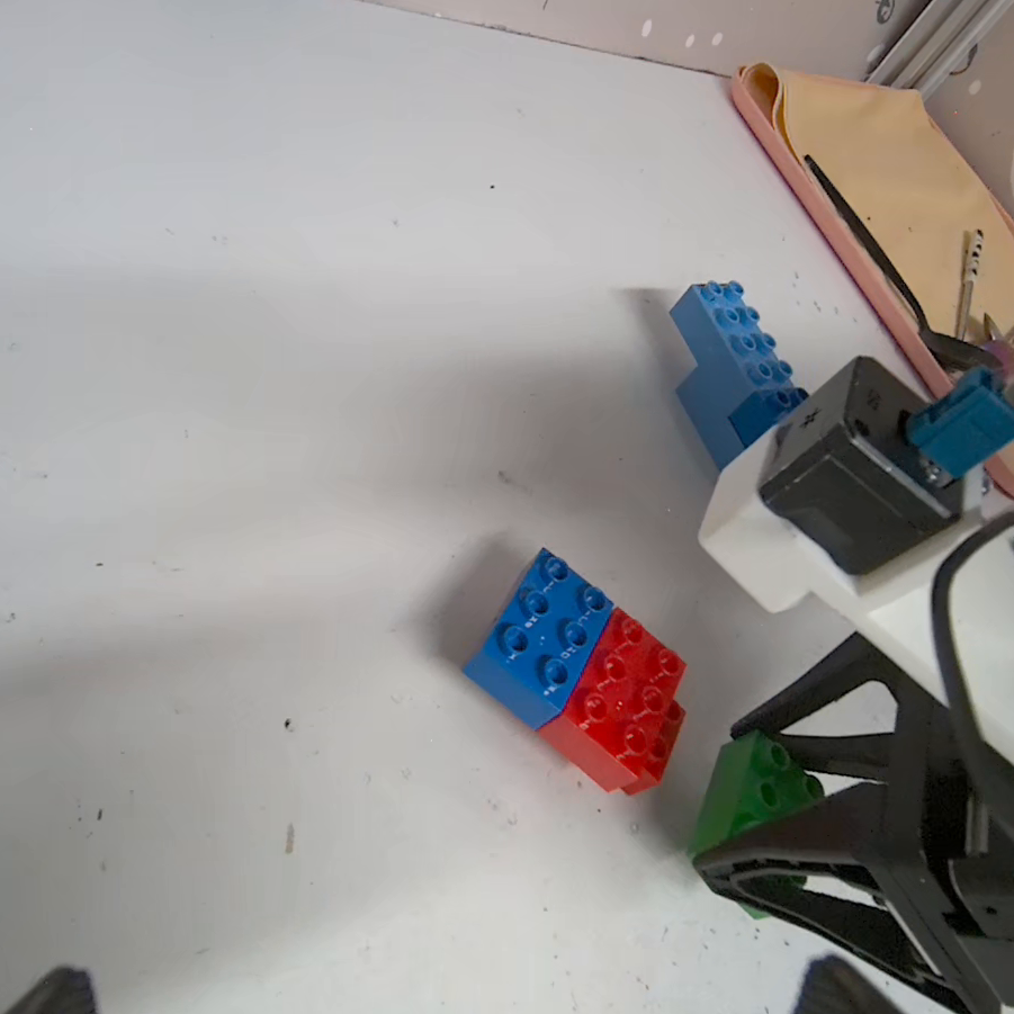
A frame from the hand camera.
Tell me how wide the joined blue brick at <530, 660> is. -> 1.3 inches.
how long is the thing, the joined blue brick at <530, 660> -> 2.0 inches.
depth of the joined blue brick at <530, 660> -> 9.9 inches.
